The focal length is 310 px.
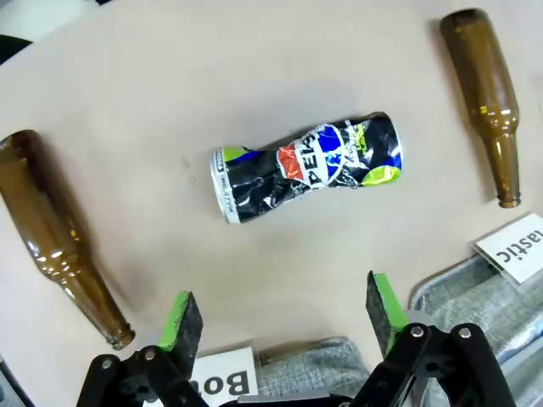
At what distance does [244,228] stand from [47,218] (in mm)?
158

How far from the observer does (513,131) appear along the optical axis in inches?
8.64

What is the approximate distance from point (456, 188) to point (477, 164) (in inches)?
1.55

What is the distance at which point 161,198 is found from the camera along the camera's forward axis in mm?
237

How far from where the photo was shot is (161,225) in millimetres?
240

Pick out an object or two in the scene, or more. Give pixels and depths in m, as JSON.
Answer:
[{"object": "can", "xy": [307, 166], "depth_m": 0.200}]

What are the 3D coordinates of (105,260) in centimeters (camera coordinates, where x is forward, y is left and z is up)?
(23.9, 14.4, -4.6)

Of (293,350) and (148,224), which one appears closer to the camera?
(148,224)

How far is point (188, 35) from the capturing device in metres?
0.222

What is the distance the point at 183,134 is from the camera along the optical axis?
23.3 cm

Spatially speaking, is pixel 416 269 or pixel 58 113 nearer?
pixel 58 113

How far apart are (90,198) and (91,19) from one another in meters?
0.167

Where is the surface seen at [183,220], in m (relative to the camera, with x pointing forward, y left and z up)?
(0.242, 0.071, -0.010)

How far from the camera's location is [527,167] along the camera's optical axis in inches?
10.75

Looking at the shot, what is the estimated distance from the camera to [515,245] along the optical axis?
0.815ft

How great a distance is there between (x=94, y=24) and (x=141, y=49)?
61 millimetres

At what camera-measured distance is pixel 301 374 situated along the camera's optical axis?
225 mm

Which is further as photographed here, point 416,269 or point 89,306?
point 416,269
